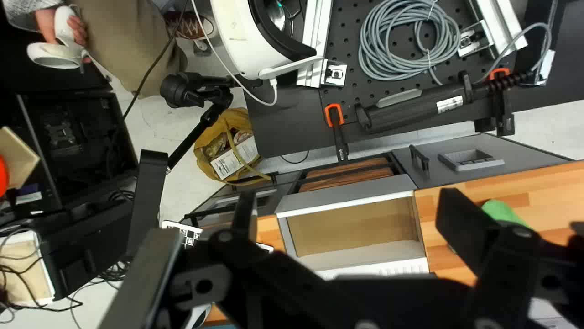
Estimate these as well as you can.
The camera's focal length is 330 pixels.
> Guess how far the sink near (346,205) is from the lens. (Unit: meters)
0.814 m.
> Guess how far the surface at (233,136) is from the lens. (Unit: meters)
1.221 m.
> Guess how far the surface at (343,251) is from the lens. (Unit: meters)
0.921 m.
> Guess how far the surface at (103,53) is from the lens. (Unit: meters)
0.706 m.
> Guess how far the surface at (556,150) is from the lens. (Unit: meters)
1.244 m.
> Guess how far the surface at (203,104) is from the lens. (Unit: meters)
0.504 m.
